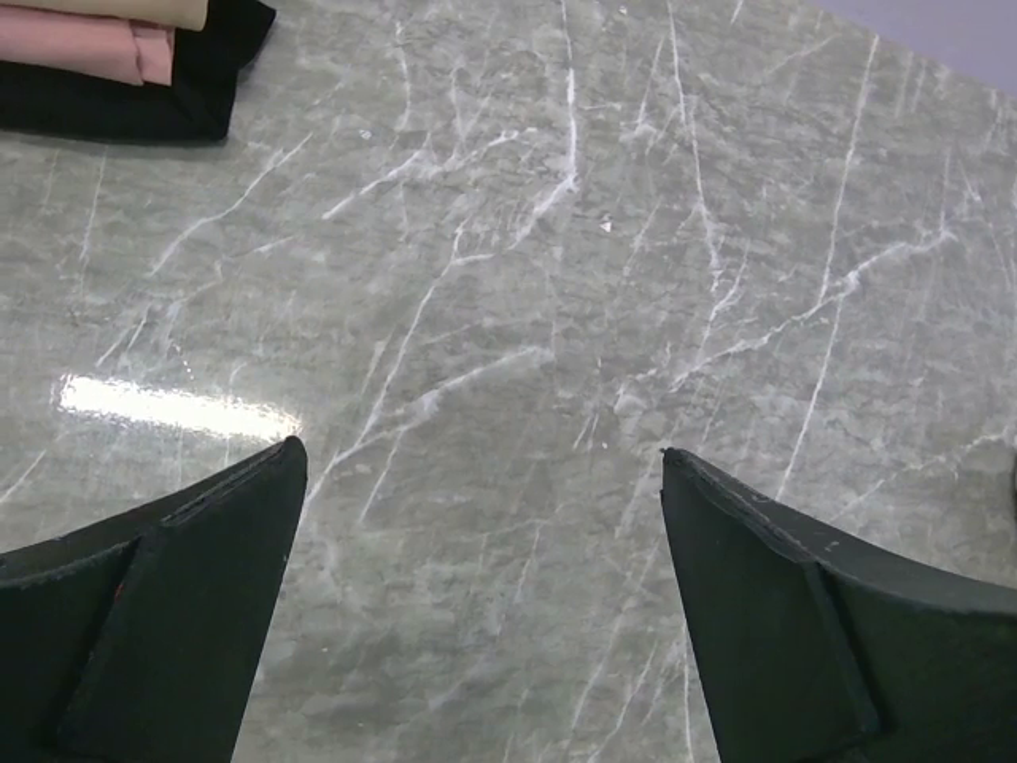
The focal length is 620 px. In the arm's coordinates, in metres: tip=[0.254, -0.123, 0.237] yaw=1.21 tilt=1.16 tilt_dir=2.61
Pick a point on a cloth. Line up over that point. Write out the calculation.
Cloth: at (112, 48)
Going straight down, the gripper lands at: (353, 506)
Gap right in the picture ~ -0.142 m
Gap up in the picture ~ 0.215 m
Picture right, in the arm's axes = (cos(yaw), sin(yaw)) = (cos(1.21), sin(1.21)) = (0.353, 0.936)
Picture up, in the arm's axes = (-sin(yaw), cos(yaw)) = (-0.936, 0.353)
Move = gap right * picture right + gap up * picture up = -0.142 * (0.353, 0.936) + 0.215 * (-0.936, 0.353) = (-0.251, -0.057) m
Target = tip + move = (0.254, -0.123) + (-0.251, -0.057) = (0.003, -0.180) m
Length of the move = sqrt((-0.251)**2 + (-0.057)**2) = 0.257 m
Lined up to begin with (within 0.02 m)? 0.257 >= 0.02, so no
